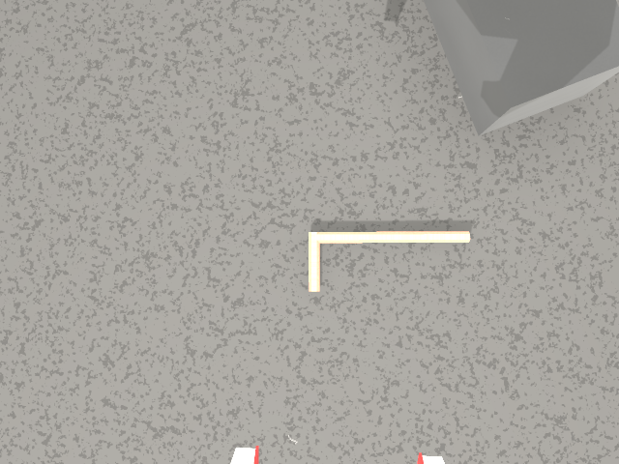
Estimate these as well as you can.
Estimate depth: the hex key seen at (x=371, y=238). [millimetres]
245 millimetres.
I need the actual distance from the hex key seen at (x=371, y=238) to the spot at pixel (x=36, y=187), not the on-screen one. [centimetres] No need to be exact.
15 centimetres.
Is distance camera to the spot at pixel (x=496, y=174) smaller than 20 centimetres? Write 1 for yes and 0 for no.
0
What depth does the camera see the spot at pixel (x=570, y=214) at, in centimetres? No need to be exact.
25 centimetres.
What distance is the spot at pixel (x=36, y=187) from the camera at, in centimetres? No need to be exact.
26 centimetres.
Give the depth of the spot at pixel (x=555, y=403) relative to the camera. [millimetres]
242 millimetres.
